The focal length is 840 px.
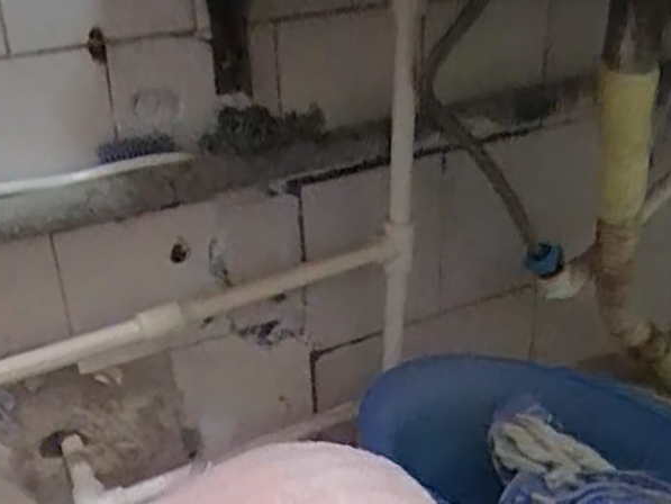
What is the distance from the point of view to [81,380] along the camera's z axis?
0.795m

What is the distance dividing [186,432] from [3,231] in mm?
303

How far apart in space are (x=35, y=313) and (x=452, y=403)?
1.274 ft

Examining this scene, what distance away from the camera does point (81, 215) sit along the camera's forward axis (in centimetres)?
65.7

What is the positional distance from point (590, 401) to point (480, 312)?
0.346 m

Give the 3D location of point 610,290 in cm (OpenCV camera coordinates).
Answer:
(29.5, 4.2, 90.7)

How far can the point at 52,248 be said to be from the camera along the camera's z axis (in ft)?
2.393

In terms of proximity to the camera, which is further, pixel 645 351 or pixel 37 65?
pixel 645 351

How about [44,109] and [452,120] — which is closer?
[44,109]

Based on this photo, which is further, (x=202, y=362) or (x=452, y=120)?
(x=202, y=362)

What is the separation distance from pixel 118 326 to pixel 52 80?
0.702 ft

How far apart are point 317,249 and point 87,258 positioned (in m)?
0.225

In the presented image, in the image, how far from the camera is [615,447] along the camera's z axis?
764mm

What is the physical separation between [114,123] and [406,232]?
29.1cm

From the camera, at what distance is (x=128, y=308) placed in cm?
71.9

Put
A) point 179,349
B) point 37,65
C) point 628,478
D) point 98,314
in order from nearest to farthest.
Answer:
point 628,478
point 37,65
point 98,314
point 179,349

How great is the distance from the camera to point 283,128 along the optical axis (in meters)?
0.712

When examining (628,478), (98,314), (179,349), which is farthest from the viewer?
(179,349)

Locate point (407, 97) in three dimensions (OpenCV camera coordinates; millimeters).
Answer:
(62, -132, 720)

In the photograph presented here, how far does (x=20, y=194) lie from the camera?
2.126 feet

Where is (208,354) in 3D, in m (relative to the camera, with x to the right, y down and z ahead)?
(-0.127, 0.103, 0.835)

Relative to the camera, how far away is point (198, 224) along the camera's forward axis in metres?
0.777

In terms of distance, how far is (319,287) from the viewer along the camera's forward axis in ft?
2.814
